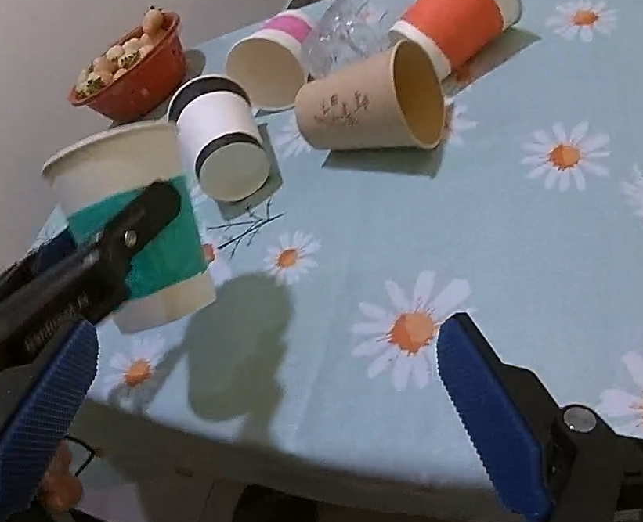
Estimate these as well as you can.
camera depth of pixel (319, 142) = 0.326 m
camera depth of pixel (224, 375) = 0.274 m
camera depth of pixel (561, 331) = 0.201 m
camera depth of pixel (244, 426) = 0.248 m
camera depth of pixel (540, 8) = 0.334 m
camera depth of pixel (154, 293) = 0.209 m
